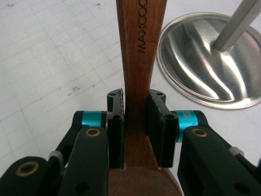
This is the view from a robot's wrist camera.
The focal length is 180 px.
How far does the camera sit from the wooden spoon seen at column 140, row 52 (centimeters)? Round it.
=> Somewhere near 8 cm.
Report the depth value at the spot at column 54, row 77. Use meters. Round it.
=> The depth is 0.21 m.
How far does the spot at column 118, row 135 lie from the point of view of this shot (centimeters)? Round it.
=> The depth is 7 cm.
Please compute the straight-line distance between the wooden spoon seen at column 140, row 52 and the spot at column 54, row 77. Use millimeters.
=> They're about 162 mm apart.
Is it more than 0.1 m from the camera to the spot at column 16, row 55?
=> yes
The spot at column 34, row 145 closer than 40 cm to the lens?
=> yes
